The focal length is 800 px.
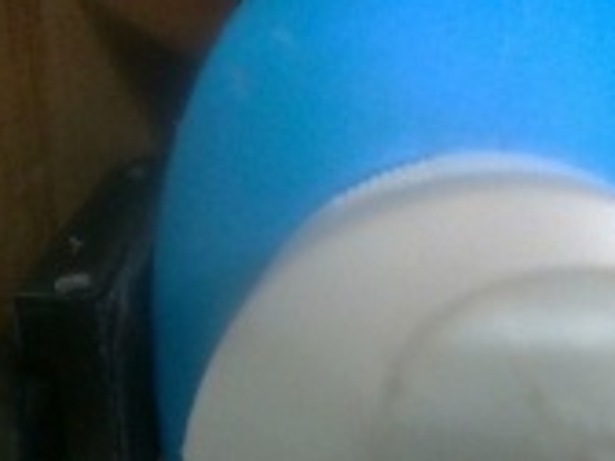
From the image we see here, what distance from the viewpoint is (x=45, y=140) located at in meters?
0.083

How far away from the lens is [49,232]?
8.4 cm

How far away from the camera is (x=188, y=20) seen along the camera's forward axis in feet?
0.479

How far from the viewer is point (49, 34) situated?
0.093 meters

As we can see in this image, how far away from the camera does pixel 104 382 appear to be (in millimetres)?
74

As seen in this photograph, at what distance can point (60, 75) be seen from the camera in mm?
96

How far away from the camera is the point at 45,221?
0.083 metres

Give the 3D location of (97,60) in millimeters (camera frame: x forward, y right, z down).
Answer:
(107, -28, -23)

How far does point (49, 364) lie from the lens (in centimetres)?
7.4

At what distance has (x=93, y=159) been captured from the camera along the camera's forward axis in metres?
0.095

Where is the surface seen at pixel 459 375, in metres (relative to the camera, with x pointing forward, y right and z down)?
(0.056, 0.011, 0.010)

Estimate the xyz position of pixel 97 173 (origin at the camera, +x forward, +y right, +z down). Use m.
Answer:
(0.095, -0.025, -0.007)
